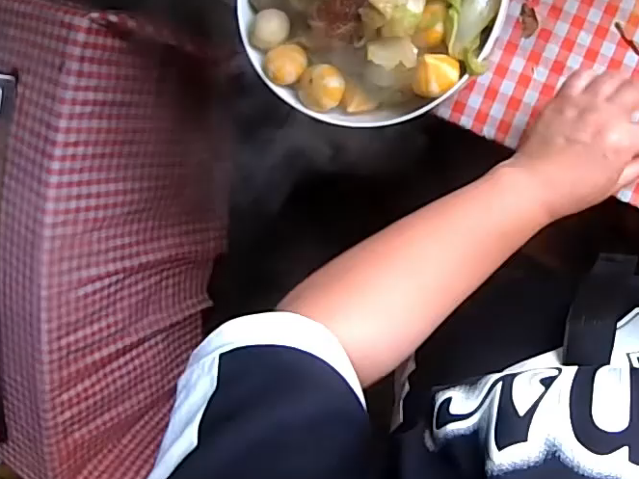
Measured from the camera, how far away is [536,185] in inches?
15.09

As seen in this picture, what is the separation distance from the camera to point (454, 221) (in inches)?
14.98

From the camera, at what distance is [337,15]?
1.419 feet

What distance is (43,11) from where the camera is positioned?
81.6 cm

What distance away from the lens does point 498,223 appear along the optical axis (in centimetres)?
38.4

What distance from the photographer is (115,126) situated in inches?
36.78
